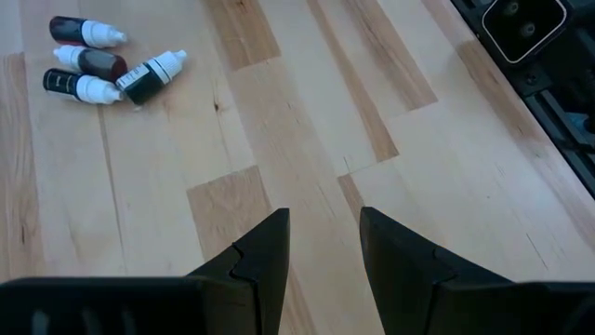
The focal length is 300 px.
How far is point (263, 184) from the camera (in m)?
0.188
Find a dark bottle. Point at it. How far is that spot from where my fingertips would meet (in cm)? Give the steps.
Where the fingertips would meet: at (327, 223), depth: about 11.0 cm
Dark bottle: at (98, 63), depth: about 19.8 cm
Forward = object depth - fingertip depth = 19.8 - 11.0 = 8.8 cm
Right of the fingertips: about -14.4 cm
Down from the fingertips: about -9.0 cm
Straight-line distance = sqrt(forward^2 + right^2 + down^2) = sqrt(8.8^2 + (-14.4)^2 + (-9.0)^2) = 19.1 cm
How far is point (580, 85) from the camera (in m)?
0.186
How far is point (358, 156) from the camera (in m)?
0.194
